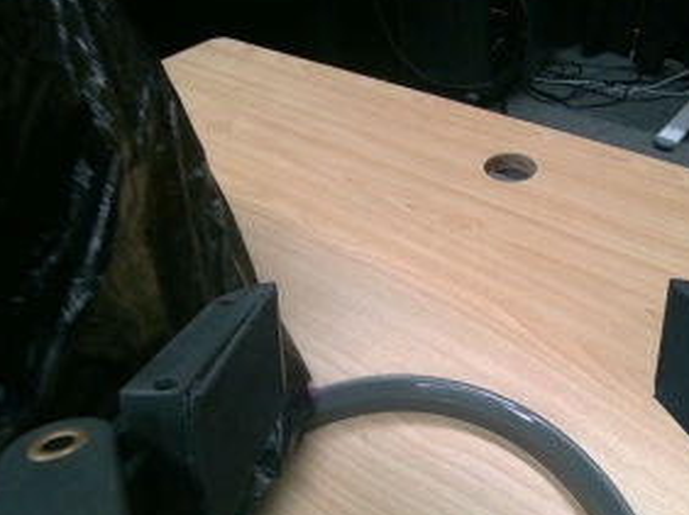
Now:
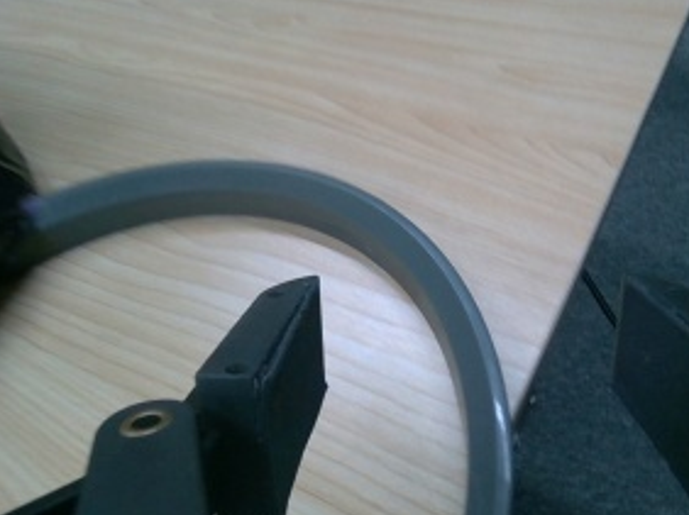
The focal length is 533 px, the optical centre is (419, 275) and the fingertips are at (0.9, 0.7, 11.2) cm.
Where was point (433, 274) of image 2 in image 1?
[607, 500]
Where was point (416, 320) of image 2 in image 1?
out of view
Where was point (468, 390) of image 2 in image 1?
out of view
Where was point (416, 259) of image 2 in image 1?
[593, 486]
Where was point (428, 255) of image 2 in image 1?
[603, 484]
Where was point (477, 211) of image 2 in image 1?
[637, 451]
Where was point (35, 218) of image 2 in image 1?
[316, 403]
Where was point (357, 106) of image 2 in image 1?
[534, 327]
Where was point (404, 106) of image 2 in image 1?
[572, 335]
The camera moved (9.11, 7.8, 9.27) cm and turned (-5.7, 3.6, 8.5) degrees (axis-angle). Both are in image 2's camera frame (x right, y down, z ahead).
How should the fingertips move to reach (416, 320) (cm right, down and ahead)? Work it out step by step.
Match in image 1: out of view, so can't triangulate
Depth by eye ≈ 19.3 cm
Right of the camera = (x - centre x) × depth / focal length = (416 - 419) × 19.3 / 533 = -0.1 cm
Down from the camera = (y - centre y) × depth / focal length = (320 - 275) × 19.3 / 533 = 1.6 cm
From the fingertips = (right, down, depth) - fingertips = (-0.1, 1.6, 19.3) - (0.9, 0.7, 11.2) = (-1.0, 0.9, 8.1) cm
If I closed now, would that point be between the fingertips? no
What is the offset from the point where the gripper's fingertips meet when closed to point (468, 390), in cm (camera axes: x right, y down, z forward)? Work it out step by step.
Match in image 1: out of view, so can't triangulate
Depth by eye ≈ 16.3 cm
Right of the camera = (x - centre x) × depth / focal length = (468 - 419) × 16.3 / 533 = 1.5 cm
Down from the camera = (y - centre y) × depth / focal length = (390 - 275) × 16.3 / 533 = 3.5 cm
From the fingertips = (right, down, depth) - fingertips = (1.5, 3.5, 16.3) - (0.9, 0.7, 11.2) = (0.6, 2.8, 5.1) cm
If I closed now, would that point be between the fingertips? no
